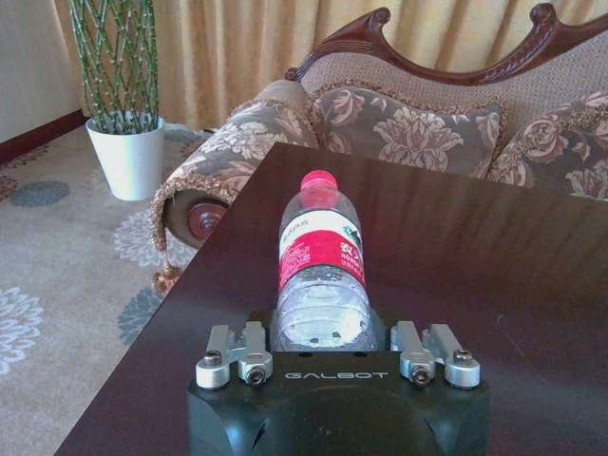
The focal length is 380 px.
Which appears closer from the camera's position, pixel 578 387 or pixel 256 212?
pixel 578 387

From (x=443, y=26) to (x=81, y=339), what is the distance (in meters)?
2.040

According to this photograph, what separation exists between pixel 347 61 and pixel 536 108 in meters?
0.725

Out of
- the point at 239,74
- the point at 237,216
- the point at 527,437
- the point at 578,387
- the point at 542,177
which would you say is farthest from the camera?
the point at 239,74

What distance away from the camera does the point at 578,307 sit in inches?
11.78

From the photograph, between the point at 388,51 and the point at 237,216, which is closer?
the point at 237,216

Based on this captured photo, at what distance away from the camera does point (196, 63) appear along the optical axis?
83.15 inches

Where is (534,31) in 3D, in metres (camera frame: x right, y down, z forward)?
(0.833, -0.733, 1.356)

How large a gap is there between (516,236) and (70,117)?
268.5cm

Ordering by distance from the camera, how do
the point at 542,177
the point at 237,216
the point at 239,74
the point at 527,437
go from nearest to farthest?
the point at 527,437 → the point at 237,216 → the point at 542,177 → the point at 239,74

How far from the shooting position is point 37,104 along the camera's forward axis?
6.933 feet

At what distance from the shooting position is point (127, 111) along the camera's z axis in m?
1.702

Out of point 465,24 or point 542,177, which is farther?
point 465,24

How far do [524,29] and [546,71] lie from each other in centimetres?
50.7

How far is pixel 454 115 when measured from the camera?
4.426 ft

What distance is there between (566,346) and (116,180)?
185.1cm

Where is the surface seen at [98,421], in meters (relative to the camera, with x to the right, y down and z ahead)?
(-0.109, 0.099, 0.195)

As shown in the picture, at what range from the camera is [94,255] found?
1.481m

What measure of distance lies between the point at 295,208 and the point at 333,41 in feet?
4.624

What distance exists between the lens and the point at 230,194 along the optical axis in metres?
0.813

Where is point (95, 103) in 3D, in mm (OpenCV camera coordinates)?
(-896, -551, 1578)

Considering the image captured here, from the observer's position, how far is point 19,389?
3.356 ft

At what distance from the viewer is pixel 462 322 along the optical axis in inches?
10.79
